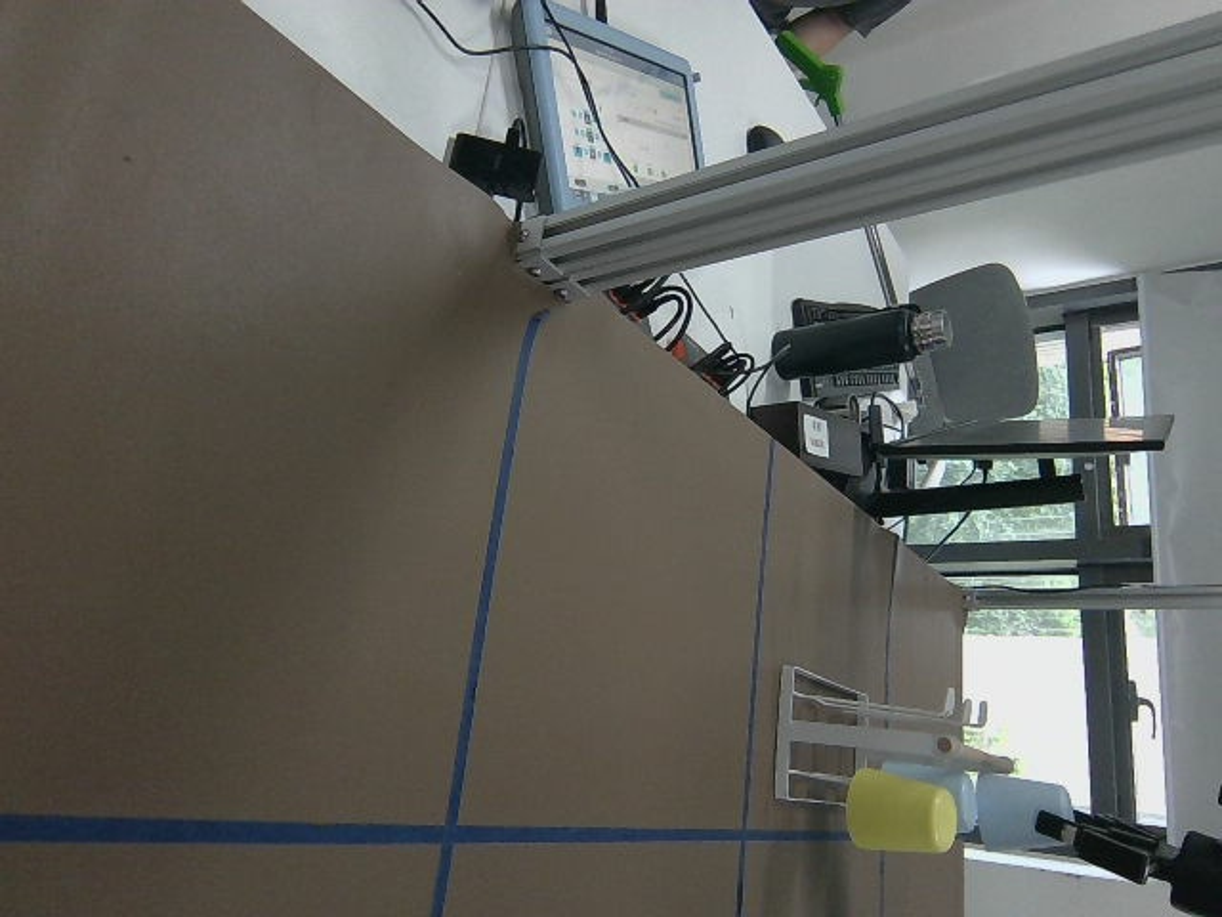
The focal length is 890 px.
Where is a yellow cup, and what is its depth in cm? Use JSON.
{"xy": [898, 812], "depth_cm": 81.8}
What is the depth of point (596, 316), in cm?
69.9
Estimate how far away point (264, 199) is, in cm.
45.9
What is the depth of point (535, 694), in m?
0.60
